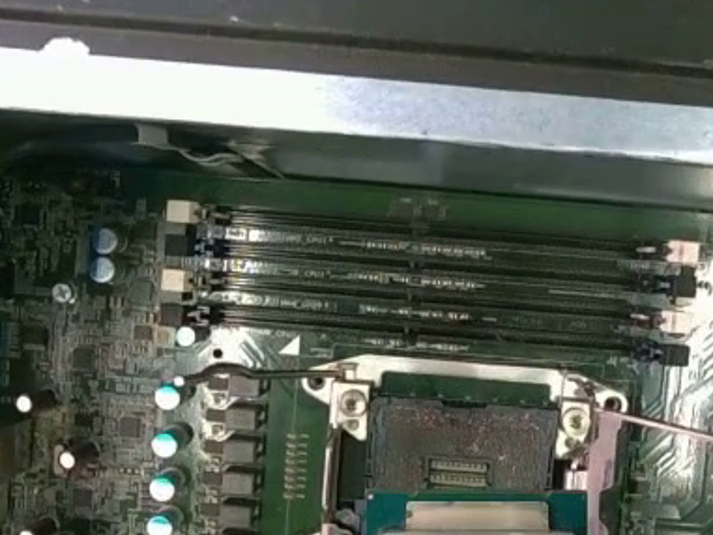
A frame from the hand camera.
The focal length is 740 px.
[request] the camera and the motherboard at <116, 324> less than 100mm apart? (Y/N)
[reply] N.
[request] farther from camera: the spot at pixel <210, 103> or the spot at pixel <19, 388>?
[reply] I'd go with the spot at pixel <19, 388>.
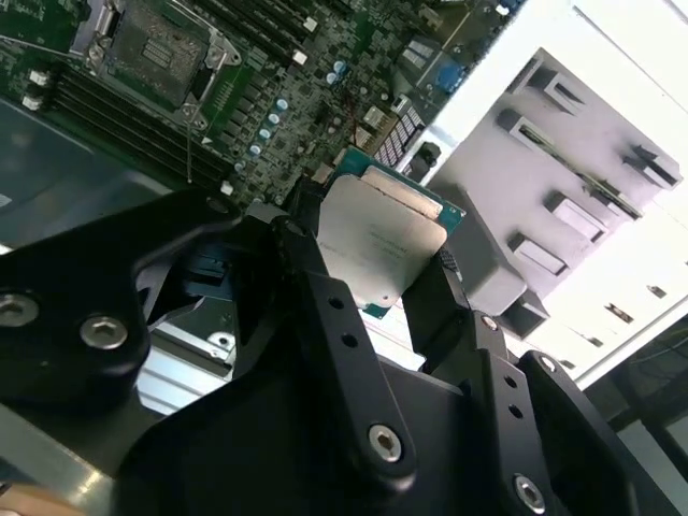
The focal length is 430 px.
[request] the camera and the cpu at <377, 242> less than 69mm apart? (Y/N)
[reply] N.
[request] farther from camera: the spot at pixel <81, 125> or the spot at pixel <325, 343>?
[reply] I'd go with the spot at pixel <81, 125>.
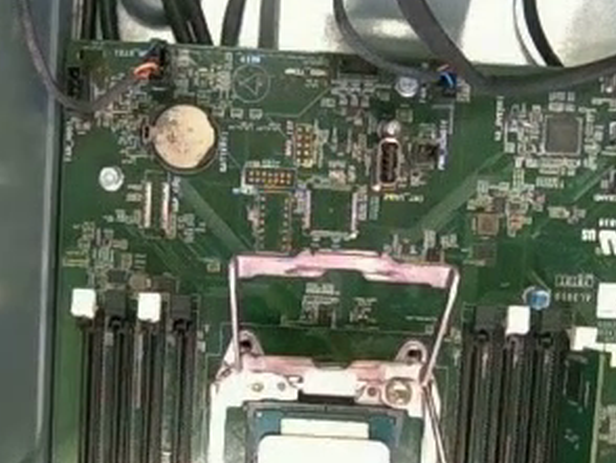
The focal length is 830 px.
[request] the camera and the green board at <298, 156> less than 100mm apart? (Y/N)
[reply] N.
